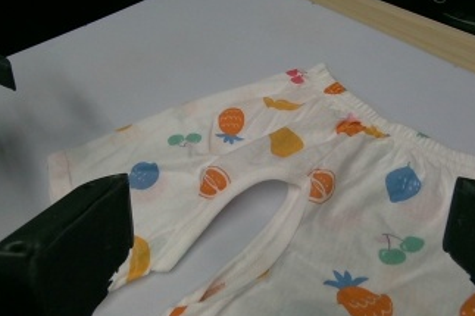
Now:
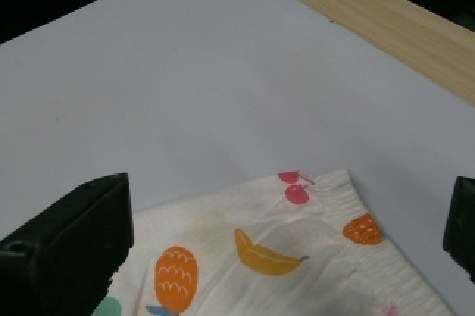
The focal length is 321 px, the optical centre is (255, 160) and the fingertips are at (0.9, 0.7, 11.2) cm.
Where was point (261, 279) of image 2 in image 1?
[280, 112]
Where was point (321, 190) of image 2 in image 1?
[310, 75]
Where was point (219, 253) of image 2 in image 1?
[256, 106]
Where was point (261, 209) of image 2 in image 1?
[277, 88]
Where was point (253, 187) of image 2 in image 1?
[271, 79]
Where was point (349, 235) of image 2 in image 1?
[327, 92]
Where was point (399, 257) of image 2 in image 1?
[353, 96]
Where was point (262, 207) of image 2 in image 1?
[278, 87]
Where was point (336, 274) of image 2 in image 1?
[320, 107]
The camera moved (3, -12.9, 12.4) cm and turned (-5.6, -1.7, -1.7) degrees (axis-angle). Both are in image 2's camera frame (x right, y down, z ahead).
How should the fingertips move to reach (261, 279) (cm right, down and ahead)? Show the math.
In image 1: (280, 112)
Lens distortion: small
With the camera's turn undone = (280, 112) rotated by (5.6, 1.7, 1.7) degrees = (292, 80)
Shift in y = 80 - 279 = -199 px
Pixels from centre = 80 - 160 = -80 px
Depth = (focal length * move down - pixels from centre * move ahead) / shift = (321 * (-12.9) - (-80) * 12.4) / (-199) = (-4140.9 - (-992)) / (-199) = -3148.9 / (-199) = 15.8 cm
Right of the camera = (x - centre x) * depth / focal length = (261 - 255) * 15.8 / 321 = 0.3 cm
Down from the camera = (y - centre y) * depth / focal length = (279 - 160) * 15.8 / 321 = 5.9 cm
Offset = (right, down, depth) - fingertips = (0.3, 5.9, 15.8) - (0.9, 0.7, 11.2) = (-0.6, 5.2, 4.6) cm
Between the fingers? no
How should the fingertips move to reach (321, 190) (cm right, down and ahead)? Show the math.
In image 1: (310, 75)
Lens distortion: small
With the camera's turn undone = (310, 75) rotated by (5.6, 1.7, 1.7) degrees = (325, 42)
Shift in y = 42 - 190 = -148 px
Pixels from centre = 42 - 160 = -118 px
Depth = (focal length * move down - pixels from centre * move ahead) / shift = (321 * (-12.9) - (-118) * 12.4) / (-148) = (-4140.9 - (-1463.2)) / (-148) = -2677.7 / (-148) = 18.1 cm
Right of the camera = (x - centre x) * depth / focal length = (321 - 255) * 18.1 / 321 = 3.7 cm
Down from the camera = (y - centre y) * depth / focal length = (190 - 160) * 18.1 / 321 = 1.7 cm
Offset = (right, down, depth) - fingertips = (3.7, 1.7, 18.1) - (0.9, 0.7, 11.2) = (2.8, 1.0, 6.9) cm
Between the fingers? no
